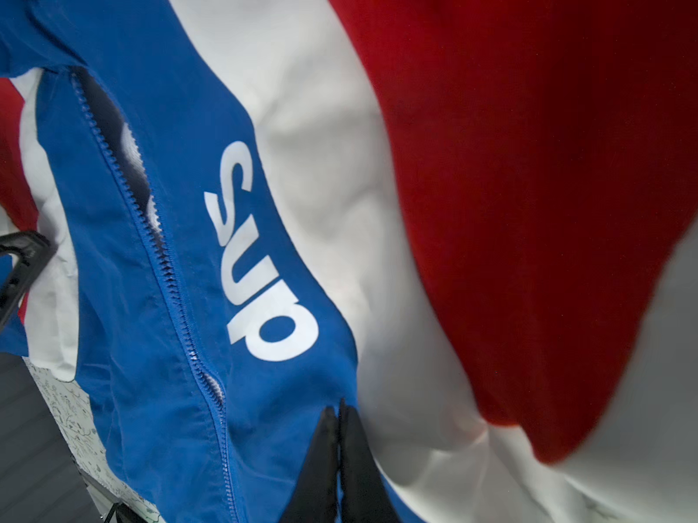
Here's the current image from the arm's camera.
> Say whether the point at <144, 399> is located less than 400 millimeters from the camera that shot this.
Yes
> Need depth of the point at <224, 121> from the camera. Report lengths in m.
I'd say 0.105 meters.
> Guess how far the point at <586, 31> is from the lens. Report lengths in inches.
It's 2.4 inches away.
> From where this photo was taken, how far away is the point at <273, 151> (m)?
The point at <273, 151> sits about 0.094 meters away.
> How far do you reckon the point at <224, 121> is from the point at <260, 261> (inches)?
Close to 2.0 inches.
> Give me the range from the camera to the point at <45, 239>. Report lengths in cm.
Depth: 18.2 centimeters.
